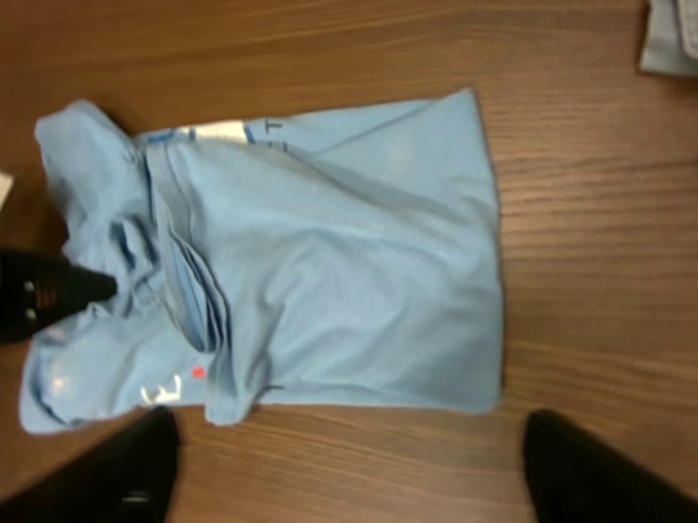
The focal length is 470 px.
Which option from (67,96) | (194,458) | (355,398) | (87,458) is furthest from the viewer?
(67,96)

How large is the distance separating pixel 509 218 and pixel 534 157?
4.2 cm

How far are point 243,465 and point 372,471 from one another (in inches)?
4.16

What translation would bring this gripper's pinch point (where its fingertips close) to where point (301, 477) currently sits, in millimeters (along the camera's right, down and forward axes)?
(-36, 128, 260)

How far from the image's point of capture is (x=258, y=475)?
367 mm

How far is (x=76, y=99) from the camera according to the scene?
16.59 inches

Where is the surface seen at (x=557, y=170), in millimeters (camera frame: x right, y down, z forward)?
(134, -58, 300)

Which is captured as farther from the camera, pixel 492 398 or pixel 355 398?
pixel 355 398

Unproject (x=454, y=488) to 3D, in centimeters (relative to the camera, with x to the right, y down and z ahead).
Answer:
(7.2, 15.5, 32.0)

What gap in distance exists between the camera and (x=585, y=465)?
0.070 m

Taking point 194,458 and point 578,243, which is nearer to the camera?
point 578,243

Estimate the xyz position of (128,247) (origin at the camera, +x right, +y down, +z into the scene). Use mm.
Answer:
(-178, -11, 381)

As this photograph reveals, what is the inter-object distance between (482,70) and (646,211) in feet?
0.451

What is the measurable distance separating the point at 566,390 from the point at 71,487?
30.0 centimetres

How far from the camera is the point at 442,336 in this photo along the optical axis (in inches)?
12.63

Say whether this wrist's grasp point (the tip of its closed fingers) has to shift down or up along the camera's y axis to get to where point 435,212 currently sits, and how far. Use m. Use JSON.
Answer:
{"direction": "up", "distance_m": 0.068}

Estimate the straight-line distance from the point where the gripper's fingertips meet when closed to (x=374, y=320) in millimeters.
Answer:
243

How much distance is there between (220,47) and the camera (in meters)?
0.376

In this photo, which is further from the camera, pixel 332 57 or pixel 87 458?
pixel 332 57

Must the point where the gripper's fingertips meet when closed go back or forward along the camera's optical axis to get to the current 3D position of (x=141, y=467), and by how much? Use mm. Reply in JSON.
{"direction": "back", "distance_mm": 17}

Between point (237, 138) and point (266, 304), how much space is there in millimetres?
131

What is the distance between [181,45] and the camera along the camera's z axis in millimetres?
388

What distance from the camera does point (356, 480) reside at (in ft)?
1.122

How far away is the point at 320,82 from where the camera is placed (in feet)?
1.147

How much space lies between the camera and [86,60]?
1.371ft

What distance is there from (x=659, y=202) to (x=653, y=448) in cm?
14.9

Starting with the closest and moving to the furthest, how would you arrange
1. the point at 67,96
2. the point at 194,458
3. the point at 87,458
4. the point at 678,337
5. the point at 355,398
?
the point at 87,458, the point at 678,337, the point at 355,398, the point at 194,458, the point at 67,96
